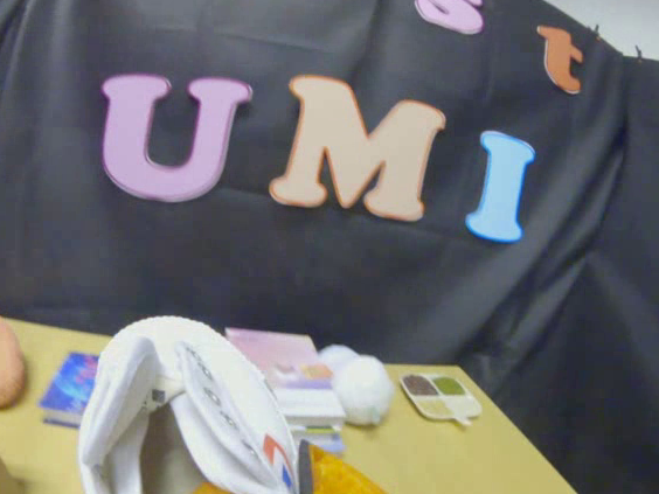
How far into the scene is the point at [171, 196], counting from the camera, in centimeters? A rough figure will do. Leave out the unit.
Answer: 75
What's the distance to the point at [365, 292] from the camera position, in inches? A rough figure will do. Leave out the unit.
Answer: 35
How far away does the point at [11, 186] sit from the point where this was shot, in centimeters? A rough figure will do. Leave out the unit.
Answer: 63
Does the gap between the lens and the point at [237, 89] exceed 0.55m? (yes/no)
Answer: yes
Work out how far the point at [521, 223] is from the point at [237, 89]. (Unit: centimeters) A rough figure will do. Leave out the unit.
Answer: 79
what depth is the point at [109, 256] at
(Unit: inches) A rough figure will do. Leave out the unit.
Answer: 29
